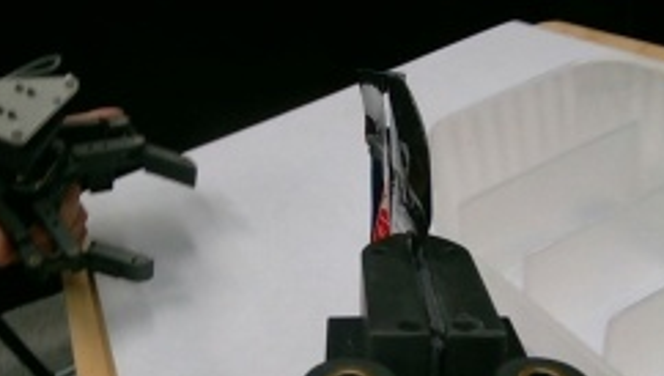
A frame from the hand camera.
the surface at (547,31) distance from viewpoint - 63.7 cm
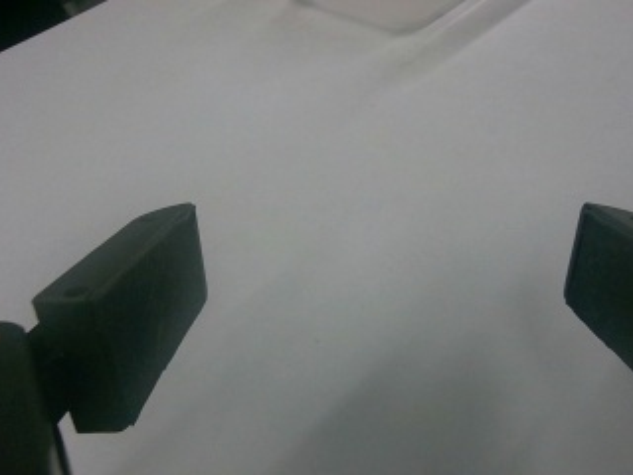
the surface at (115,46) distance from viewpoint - 34.4 cm
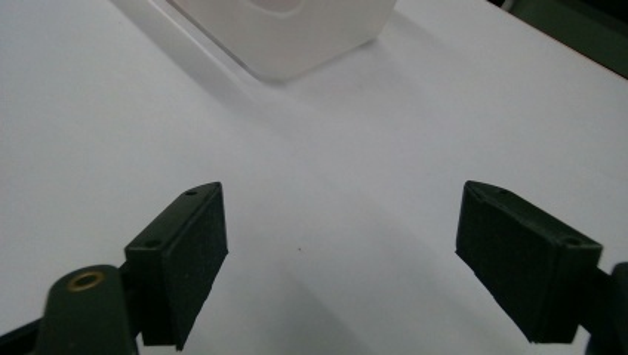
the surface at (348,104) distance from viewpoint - 22.1 cm
